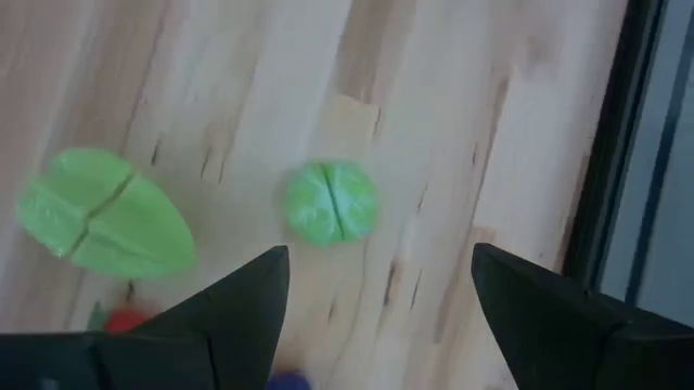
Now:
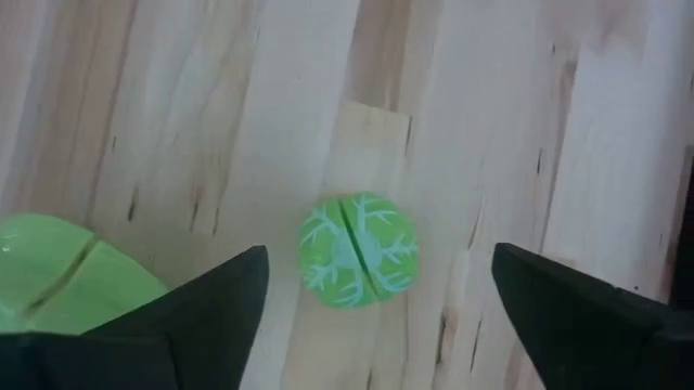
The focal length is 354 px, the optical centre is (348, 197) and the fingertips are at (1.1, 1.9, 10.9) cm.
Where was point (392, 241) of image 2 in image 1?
[358, 195]
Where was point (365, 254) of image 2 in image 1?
[339, 202]
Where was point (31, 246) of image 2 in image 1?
[84, 169]
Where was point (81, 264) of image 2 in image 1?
[124, 190]
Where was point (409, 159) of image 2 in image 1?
[376, 140]
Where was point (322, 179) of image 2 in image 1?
[307, 149]
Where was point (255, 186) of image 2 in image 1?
[255, 150]
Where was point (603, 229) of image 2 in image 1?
[520, 208]
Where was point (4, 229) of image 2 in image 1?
[61, 155]
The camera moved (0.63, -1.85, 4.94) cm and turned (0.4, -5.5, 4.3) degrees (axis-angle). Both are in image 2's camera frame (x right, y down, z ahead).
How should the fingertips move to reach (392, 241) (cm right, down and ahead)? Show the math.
Same point in image 1: (358, 195)
Lens distortion: small
With the camera's turn undone = (358, 195) rotated by (-0.4, 5.5, -4.3) degrees = (392, 195)
Parallax in y = 195 − 241 = -46 px
Pixels from centre = 195 − 197 = -2 px
Depth = (focal length × move down − pixels from centre × move ahead) / parallax = (354 × (-1.85) − (-2) × 4.94) / (-46) = (-654.9 − (-9.88)) / (-46) = -645.02 / (-46) = 14.0 cm
Right of the camera = (x − centre x) × depth / focal length = (392 − 348) × 14.0 / 354 = 1.7 cm
Down from the camera = (y − centre y) × depth / focal length = (241 − 197) × 14.0 / 354 = 1.7 cm
From the fingertips = (right, down, depth) − fingertips = (1.7, 1.7, 14.0) − (1.1, 1.9, 10.9) = (0.6, -0.2, 3.1) cm
Between the fingers? no
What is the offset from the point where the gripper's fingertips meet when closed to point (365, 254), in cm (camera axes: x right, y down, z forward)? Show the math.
Same point in image 1: (339, 202)
Lens distortion: small
With the camera's turn undone = (339, 202) rotated by (-0.4, 5.5, -4.3) degrees = (373, 204)
Parallax in y = 204 − 254 = -50 px
Pixels from centre = 204 − 197 = 7 px
Depth = (focal length × move down − pixels from centre × move ahead) / parallax = (354 × (-1.85) − 7 × 4.94) / (-50) = (-654.9 − 34.58) / (-50) = -689.48 / (-50) = 13.8 cm
Right of the camera = (x − centre x) × depth / focal length = (365 − 348) × 13.8 / 354 = 0.7 cm
Down from the camera = (y − centre y) × depth / focal length = (254 − 197) × 13.8 / 354 = 2.2 cm
From the fingertips = (right, down, depth) − fingertips = (0.7, 2.2, 13.8) − (1.1, 1.9, 10.9) = (-0.4, 0.3, 2.9) cm
Between the fingers? no
